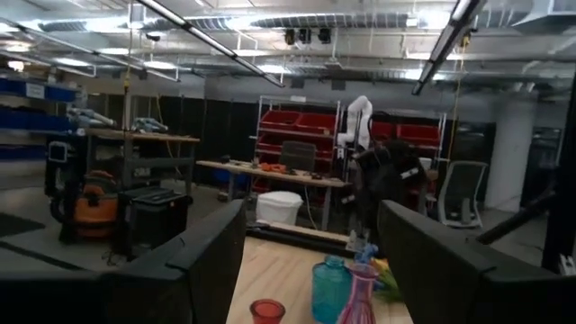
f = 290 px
Operator: which way from the red vase near (266, 310) are the jaws in the image, right or left?
Robot: Right
Operator: Which horizontal direction does the red vase near (266, 310) take toward the pink vase near (363, 274) in this image, right or left?
Robot: Right
Operator: Retreating from the red vase near (266, 310): gripper down or up in the image?
Robot: Up
Operator: So if the arm pushes the gripper 0.083 m forward, do the fingertips end up past the pink vase near (363, 274) or not? Return a boolean.
Robot: False
